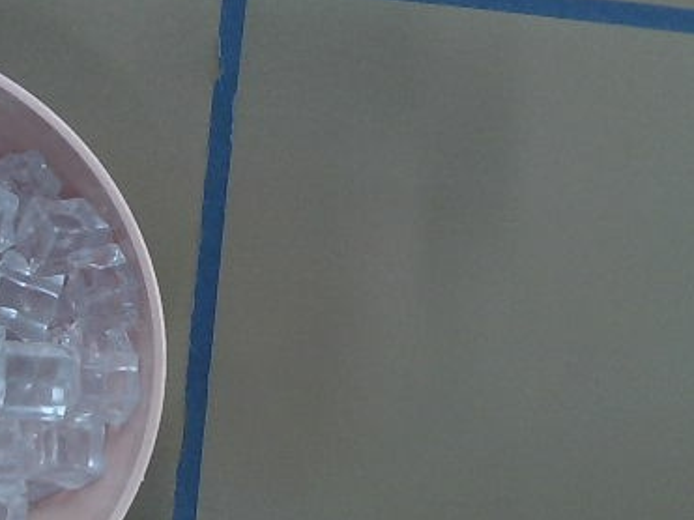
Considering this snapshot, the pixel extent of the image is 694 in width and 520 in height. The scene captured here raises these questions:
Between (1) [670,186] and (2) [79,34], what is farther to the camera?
(1) [670,186]

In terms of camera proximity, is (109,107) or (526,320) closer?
(109,107)

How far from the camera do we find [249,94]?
0.37 meters

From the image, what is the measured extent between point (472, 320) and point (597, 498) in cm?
9.7

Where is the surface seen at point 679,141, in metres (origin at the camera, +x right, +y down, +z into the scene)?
(0.143, -0.051, 0.394)

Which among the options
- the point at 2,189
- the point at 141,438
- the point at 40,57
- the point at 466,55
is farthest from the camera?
the point at 466,55

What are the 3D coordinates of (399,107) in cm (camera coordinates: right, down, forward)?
(2.2, -6.4, 37.7)

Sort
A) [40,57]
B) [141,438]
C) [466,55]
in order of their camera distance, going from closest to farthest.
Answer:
[141,438] < [40,57] < [466,55]

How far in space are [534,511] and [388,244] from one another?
13.4 centimetres

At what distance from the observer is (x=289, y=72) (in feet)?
1.22

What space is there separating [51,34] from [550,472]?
28.3cm

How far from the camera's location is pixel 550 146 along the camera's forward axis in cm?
38.6

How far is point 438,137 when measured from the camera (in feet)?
1.24

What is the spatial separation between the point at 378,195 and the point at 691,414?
169mm

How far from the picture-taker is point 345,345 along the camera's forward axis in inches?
14.62

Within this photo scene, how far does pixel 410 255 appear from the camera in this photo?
376 millimetres

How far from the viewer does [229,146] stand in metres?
0.37

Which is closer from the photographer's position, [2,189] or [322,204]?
[2,189]

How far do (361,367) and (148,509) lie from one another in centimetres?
11.0

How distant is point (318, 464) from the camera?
369 millimetres

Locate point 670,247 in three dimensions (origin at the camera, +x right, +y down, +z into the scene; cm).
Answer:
(14.0, -0.5, 39.2)

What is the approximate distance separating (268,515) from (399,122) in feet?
0.58

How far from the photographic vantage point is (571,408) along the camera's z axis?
0.39m
